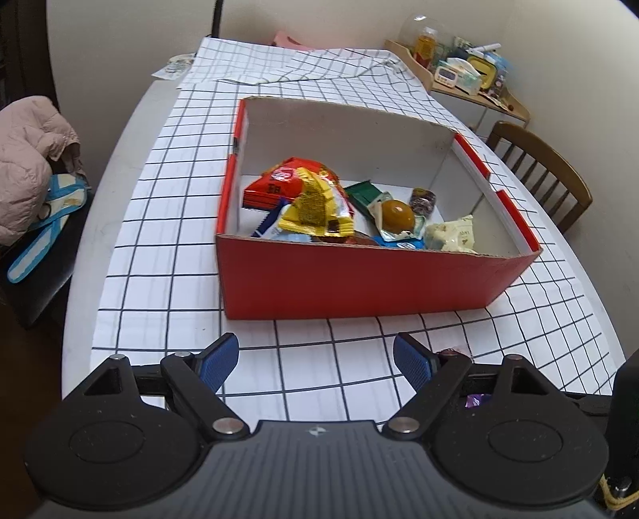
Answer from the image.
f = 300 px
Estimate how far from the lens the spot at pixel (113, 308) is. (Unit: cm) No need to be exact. I'd say 23 cm.
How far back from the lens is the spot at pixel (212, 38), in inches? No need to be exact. It's 25 in away.
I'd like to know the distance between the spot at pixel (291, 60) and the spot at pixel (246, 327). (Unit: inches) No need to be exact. Roughly 31 in in a straight line.
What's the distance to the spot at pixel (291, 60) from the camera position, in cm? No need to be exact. Around 71 cm.
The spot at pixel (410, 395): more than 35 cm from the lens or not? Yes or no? no
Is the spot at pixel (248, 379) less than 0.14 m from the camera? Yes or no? no
